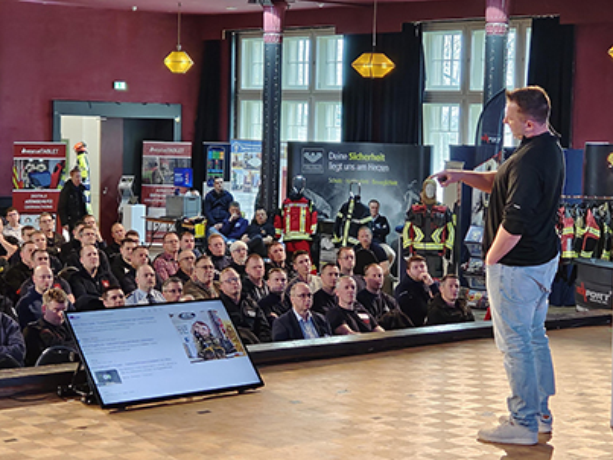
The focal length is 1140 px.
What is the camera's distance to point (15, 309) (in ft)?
28.0

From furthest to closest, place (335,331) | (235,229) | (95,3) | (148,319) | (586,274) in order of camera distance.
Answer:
(95,3), (235,229), (586,274), (335,331), (148,319)

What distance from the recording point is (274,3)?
15.2 m

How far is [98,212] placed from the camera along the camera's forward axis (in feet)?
64.1

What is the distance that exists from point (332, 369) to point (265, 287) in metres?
3.57

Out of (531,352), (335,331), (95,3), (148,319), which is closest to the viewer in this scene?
(531,352)

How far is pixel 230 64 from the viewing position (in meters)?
19.0

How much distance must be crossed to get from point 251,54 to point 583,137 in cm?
650

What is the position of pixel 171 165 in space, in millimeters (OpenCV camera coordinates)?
(-2199, -1050, 18638)

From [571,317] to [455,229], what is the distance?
18.4 ft

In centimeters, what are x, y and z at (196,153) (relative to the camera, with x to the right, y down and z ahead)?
(-185, -130, 1937)

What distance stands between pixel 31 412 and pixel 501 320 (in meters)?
2.07

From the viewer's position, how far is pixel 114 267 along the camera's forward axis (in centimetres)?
1079

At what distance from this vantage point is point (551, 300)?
1308 centimetres

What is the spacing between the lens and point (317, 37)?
58.2ft

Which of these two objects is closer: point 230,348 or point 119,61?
point 230,348

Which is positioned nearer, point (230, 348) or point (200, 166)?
point (230, 348)

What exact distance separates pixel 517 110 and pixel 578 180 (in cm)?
833

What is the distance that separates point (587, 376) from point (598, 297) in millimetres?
6232

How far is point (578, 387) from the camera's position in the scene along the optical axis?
5.74 metres

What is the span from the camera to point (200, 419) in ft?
16.1

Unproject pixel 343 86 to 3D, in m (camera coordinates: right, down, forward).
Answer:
(0.54, -2.14, 17.03)

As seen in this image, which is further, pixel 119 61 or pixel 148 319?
pixel 119 61
